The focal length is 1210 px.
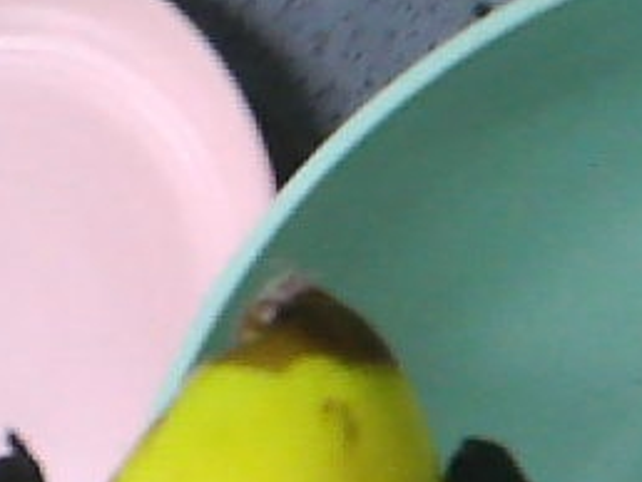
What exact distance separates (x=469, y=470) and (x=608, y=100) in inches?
3.99

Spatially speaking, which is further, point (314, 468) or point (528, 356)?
point (528, 356)

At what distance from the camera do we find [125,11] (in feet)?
0.930

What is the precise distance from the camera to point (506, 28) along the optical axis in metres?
0.171

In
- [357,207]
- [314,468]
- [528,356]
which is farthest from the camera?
[528,356]

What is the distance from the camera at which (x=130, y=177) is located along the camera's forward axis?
0.287 m

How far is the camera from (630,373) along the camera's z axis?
22.2cm

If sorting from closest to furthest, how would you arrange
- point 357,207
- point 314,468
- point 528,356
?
point 314,468, point 357,207, point 528,356

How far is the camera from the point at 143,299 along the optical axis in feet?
0.912

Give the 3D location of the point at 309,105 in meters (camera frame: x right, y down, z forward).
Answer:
(-0.003, -0.032, 0.288)

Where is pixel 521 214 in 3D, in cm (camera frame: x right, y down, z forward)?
(3.2, -0.4, 20.1)

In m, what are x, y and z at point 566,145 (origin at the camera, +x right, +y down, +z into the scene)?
(0.038, -0.015, 0.194)

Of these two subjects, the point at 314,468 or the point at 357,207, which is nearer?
the point at 314,468

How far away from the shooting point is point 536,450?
0.725 ft

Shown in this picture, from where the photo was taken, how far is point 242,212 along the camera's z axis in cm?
25.9

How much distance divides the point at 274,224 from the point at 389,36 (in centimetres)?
12.4

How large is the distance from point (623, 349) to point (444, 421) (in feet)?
0.115

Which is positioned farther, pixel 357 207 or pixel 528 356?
pixel 528 356

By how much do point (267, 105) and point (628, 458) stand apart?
0.118m

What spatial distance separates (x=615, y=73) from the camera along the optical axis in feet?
0.604

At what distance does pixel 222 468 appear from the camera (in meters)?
0.093

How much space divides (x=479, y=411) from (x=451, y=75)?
0.220 feet

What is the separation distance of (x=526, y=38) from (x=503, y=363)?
2.53 inches
